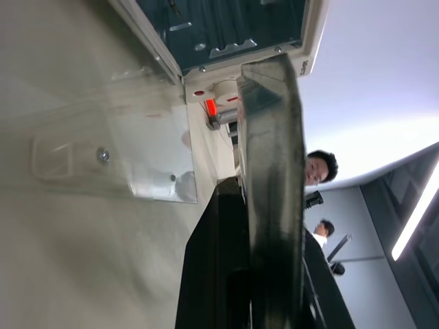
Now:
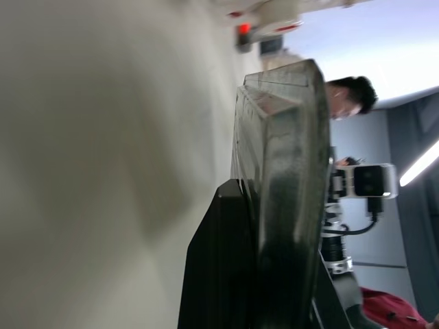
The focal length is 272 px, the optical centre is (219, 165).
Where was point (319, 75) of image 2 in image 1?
on the gripper
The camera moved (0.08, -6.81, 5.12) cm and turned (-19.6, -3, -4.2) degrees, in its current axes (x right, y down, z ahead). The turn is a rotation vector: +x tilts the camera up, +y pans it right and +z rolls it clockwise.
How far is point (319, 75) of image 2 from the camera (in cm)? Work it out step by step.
Same point in image 1: it moves with the camera, so can't triangulate
Depth by eye: about 5.9 cm
